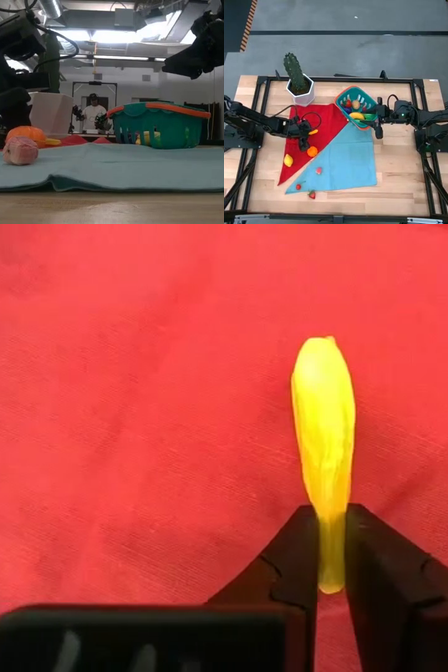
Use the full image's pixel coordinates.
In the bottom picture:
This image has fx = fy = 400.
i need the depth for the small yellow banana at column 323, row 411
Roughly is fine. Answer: 102 millimeters
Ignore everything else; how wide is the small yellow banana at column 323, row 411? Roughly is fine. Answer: 13 millimeters
